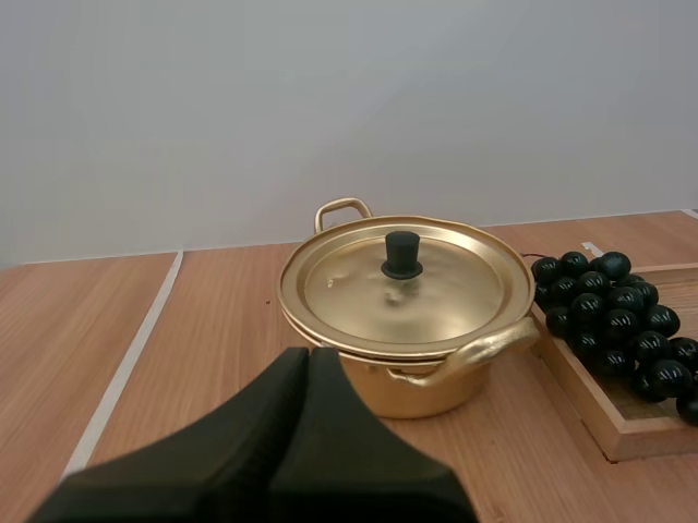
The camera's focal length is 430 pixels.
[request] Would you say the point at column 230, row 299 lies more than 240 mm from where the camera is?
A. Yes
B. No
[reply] A
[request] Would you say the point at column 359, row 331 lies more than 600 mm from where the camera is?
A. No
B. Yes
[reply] A
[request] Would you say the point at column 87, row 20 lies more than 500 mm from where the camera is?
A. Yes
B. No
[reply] B
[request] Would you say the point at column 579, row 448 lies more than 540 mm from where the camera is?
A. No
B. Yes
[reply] A
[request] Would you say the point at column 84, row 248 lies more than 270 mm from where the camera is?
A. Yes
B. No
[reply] A
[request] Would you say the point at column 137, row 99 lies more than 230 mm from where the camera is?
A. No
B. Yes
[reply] B
